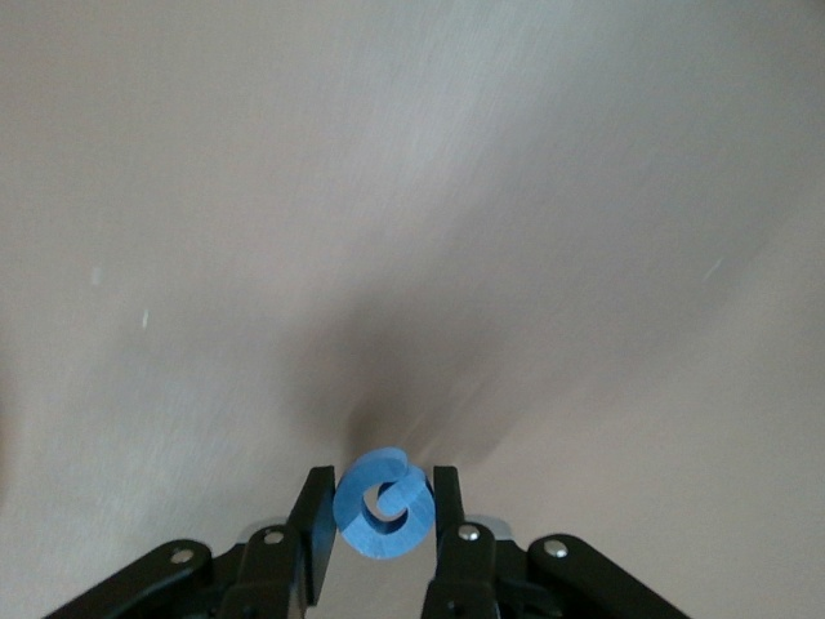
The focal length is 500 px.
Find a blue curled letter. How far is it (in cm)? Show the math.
Position in the image: (405, 495)
Edge pixels: (348, 469), (420, 541)
Size in the image = √((420 - 348)² + (541 - 469)²) = 102 px
Physical size ≈ 3.1 cm
Depth = focal length × physical size / size in the image = 500 × 3.1 / 102 = 15.2 cm
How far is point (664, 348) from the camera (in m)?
0.177
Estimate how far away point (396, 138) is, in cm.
16.1
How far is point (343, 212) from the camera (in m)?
0.163
